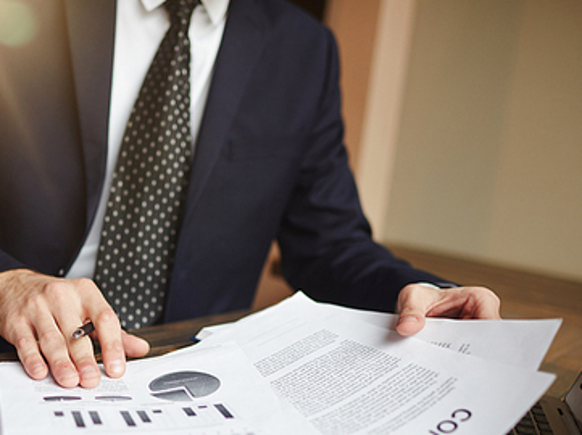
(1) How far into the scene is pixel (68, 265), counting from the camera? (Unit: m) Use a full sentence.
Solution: The z-distance from the camera to pixel (68, 265) is 0.828 meters.
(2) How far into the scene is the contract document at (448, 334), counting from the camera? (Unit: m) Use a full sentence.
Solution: The z-distance from the camera to the contract document at (448, 334) is 0.578 meters.
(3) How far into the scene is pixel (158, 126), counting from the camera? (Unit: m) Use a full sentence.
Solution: The z-distance from the camera to pixel (158, 126) is 0.841 meters.
